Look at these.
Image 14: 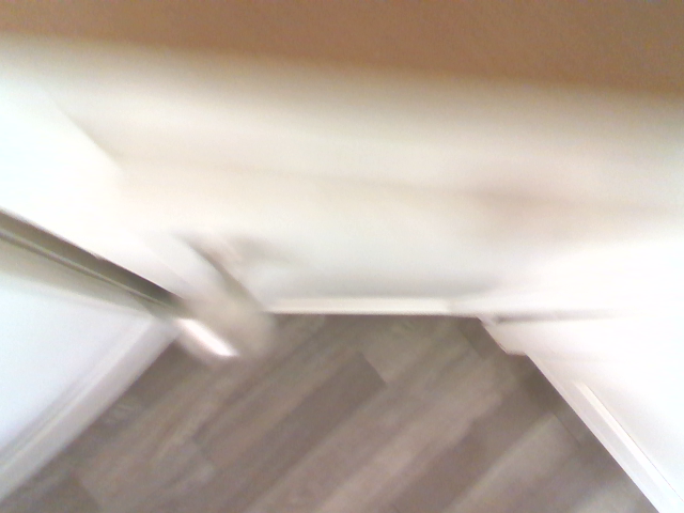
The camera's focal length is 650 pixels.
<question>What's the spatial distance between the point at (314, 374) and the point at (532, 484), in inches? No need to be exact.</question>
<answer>14 inches</answer>
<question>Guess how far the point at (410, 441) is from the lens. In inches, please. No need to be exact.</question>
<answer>37 inches</answer>
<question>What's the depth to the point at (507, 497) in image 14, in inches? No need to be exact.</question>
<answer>37 inches</answer>
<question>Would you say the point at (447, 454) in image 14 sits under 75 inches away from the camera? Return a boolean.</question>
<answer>True</answer>
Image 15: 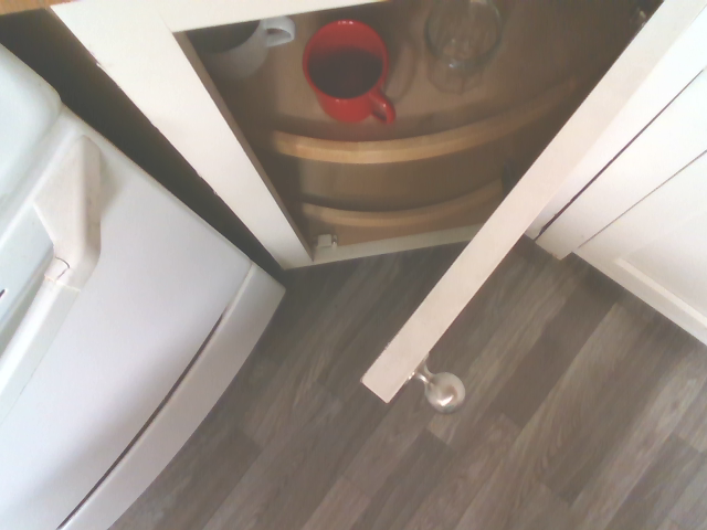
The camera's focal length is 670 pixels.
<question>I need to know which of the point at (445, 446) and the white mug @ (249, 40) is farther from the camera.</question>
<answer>The point at (445, 446)</answer>
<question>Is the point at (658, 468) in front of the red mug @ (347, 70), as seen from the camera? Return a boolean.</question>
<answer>False</answer>
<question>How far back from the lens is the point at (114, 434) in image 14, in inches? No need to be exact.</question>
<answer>35 inches</answer>
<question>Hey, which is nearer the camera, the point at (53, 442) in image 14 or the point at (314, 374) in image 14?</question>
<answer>The point at (53, 442) in image 14</answer>
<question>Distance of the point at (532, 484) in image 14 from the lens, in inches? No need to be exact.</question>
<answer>37 inches</answer>
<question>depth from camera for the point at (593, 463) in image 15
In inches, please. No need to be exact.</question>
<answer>43 inches</answer>
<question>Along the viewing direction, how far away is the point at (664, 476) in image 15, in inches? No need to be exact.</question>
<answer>43 inches</answer>
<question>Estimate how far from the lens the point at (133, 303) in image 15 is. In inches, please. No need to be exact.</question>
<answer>24 inches</answer>
